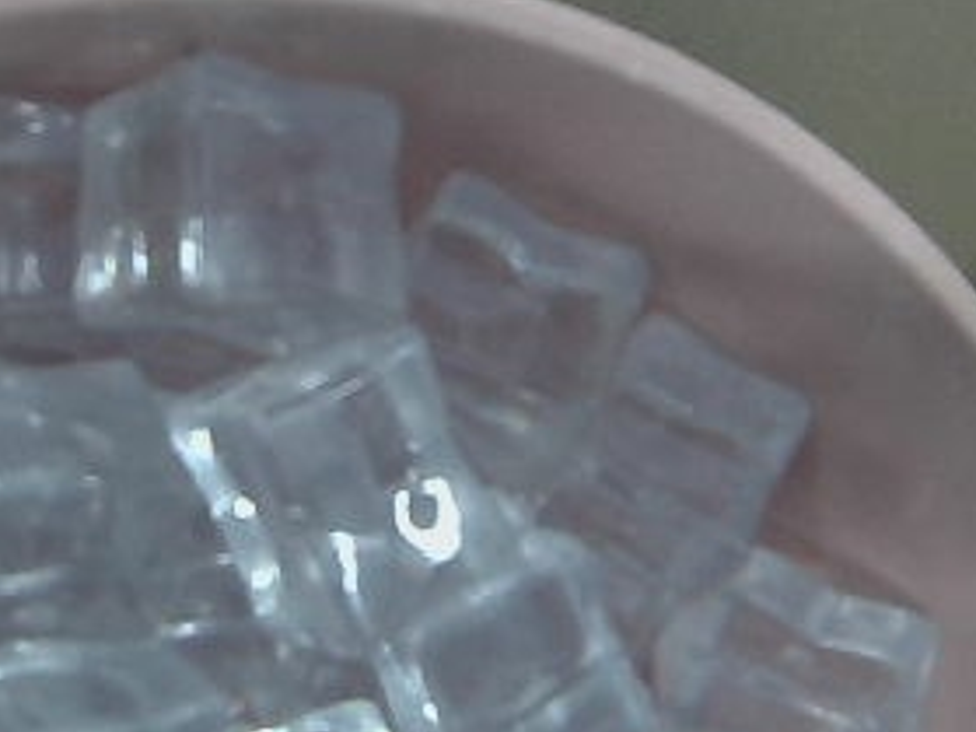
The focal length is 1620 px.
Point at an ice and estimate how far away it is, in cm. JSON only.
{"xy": [526, 306], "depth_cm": 16.4}
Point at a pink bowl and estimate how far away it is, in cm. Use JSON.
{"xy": [939, 481], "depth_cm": 16.3}
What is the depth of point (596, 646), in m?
0.169
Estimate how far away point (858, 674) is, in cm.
17.4
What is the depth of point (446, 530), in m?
0.163
